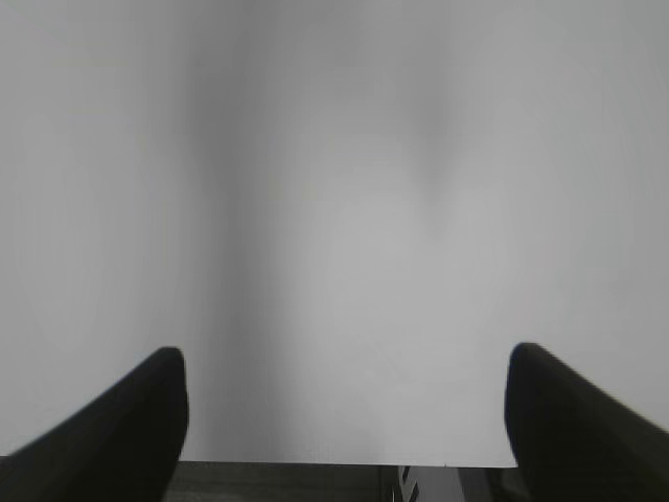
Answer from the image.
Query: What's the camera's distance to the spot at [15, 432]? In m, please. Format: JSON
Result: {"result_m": 0.325}
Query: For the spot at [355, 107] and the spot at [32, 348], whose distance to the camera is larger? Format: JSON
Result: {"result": "spot at [32, 348]"}
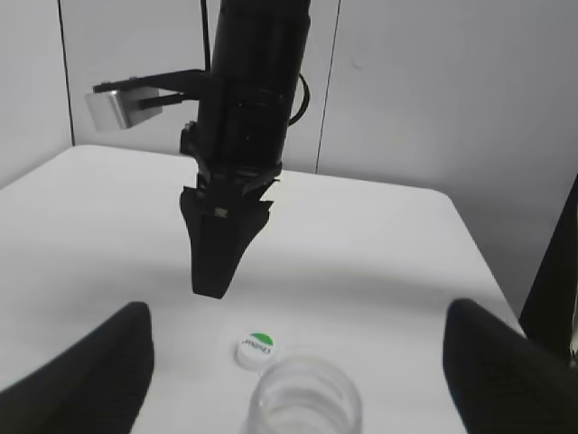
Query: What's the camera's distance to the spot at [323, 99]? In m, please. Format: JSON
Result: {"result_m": 0.695}
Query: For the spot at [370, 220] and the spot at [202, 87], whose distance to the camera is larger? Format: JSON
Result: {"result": "spot at [370, 220]"}
